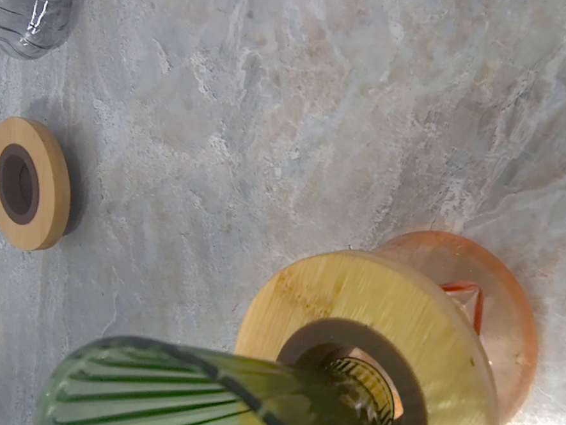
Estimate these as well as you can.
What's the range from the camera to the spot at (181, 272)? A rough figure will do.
around 34 centimetres
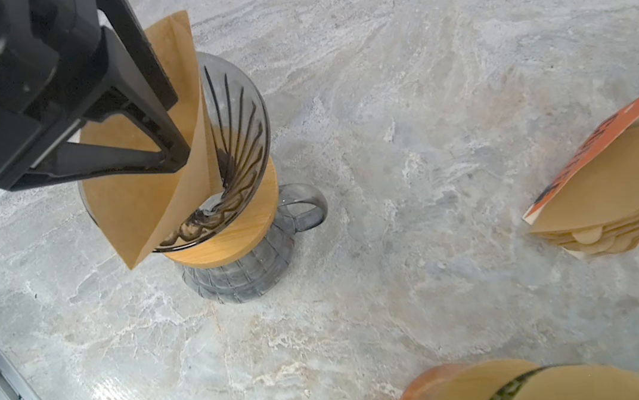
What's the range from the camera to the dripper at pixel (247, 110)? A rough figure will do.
around 22 centimetres
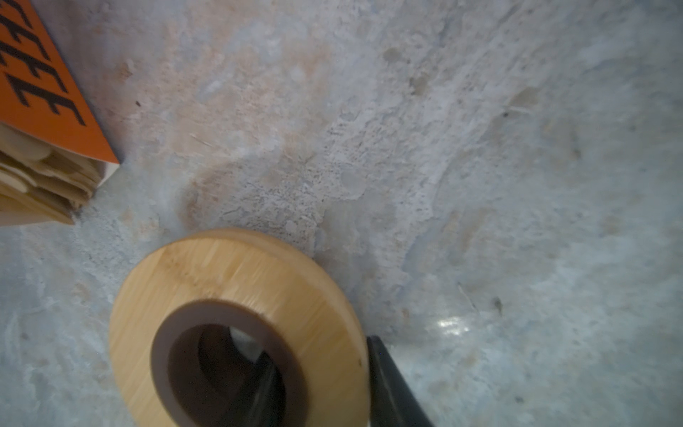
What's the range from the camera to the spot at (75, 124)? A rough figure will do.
around 9 centimetres
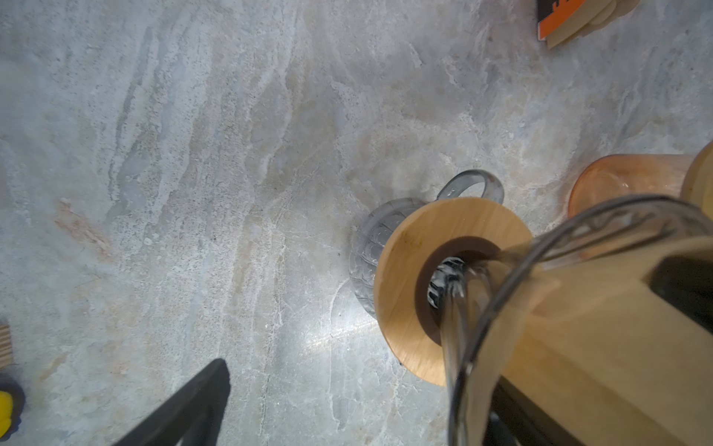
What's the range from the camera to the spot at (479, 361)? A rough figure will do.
around 7 centimetres
